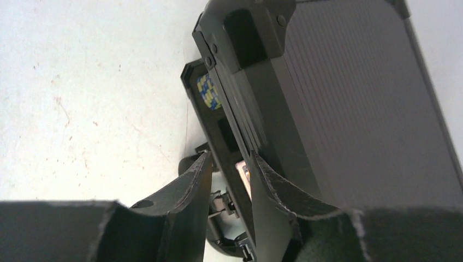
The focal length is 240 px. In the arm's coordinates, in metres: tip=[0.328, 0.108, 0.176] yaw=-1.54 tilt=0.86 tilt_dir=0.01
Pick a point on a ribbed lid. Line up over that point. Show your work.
Ribbed lid: pixel (355, 98)
Where the gripper would land: (229, 143)
Offset right in the image: about 0.106 m
Offset up in the image: about 0.044 m
Image right, in the arm's axes = (cos(yaw), sin(yaw)) = (cos(-1.54), sin(-1.54)) = (0.031, -1.000)
Image up, in the arm's axes = (-sin(yaw), cos(yaw)) = (1.000, 0.031)
Move = offset right * image right + offset up * image up = 0.106 * (0.031, -1.000) + 0.044 * (1.000, 0.031) = (0.047, -0.105) m
Goal = tip + move = (0.328, 0.108) + (0.047, -0.105) = (0.375, 0.003) m
Distance to move = sqrt(0.047^2 + (-0.105)^2) = 0.115 m
Lined up already (within 0.02 m)? 0.115 >= 0.02, so no
